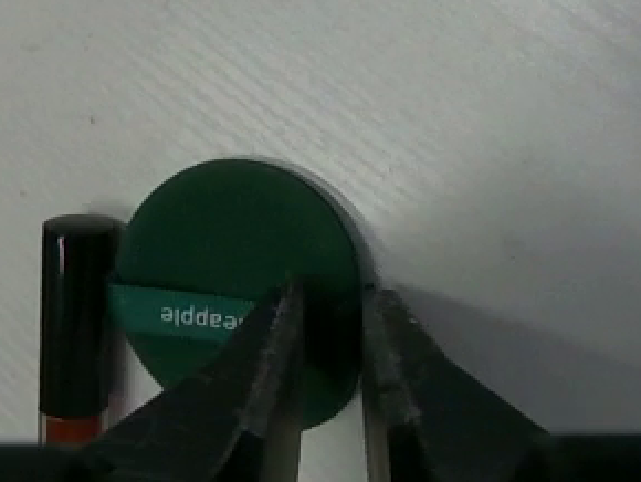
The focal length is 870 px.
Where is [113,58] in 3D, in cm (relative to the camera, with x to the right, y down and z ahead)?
(-3.9, -3.4, 16.1)

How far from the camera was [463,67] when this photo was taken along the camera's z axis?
0.14 metres

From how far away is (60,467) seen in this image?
38 mm

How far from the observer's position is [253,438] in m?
0.08

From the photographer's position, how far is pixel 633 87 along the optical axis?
12.5 centimetres

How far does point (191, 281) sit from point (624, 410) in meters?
0.08

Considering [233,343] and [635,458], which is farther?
[233,343]

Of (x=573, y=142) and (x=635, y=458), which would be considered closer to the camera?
(x=635, y=458)

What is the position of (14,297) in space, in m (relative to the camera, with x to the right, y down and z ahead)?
(-0.065, 0.012, 0.186)

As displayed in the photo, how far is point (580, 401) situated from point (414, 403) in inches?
2.29

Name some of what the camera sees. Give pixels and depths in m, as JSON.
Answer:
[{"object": "green disc", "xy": [211, 253], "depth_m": 0.155}]

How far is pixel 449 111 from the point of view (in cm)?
13.7

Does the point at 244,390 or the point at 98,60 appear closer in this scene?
the point at 244,390

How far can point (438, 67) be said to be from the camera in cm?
13.6

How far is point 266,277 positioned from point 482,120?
1.80 inches

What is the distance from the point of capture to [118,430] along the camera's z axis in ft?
0.29

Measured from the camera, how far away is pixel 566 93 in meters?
0.13

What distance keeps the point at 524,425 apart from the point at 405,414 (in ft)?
0.04
